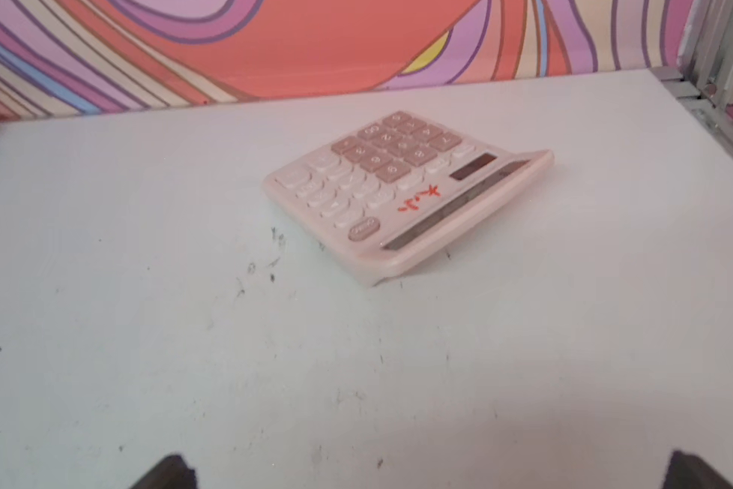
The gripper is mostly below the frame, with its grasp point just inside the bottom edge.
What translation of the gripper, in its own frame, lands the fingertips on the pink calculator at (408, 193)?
5 mm left, then 36 mm down, then 189 mm forward
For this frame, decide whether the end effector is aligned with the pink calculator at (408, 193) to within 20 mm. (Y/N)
N
